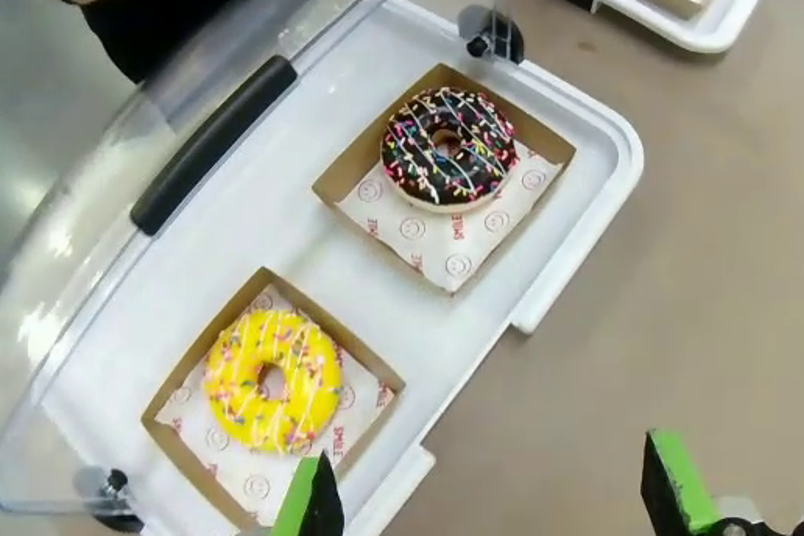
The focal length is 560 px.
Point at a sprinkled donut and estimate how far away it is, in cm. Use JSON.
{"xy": [451, 155], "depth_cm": 37.6}
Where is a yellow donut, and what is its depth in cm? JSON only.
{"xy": [267, 337], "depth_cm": 34.1}
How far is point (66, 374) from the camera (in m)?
0.363
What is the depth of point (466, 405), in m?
0.372
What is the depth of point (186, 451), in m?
0.345
